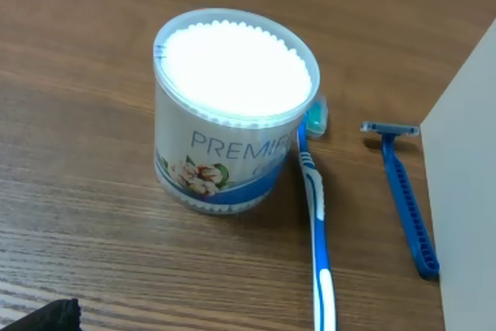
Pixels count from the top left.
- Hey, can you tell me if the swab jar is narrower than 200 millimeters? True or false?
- true
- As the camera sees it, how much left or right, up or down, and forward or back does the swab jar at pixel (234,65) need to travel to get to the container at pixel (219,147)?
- left by 6 millimeters, down by 40 millimeters, back by 8 millimeters
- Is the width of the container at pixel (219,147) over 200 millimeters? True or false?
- false
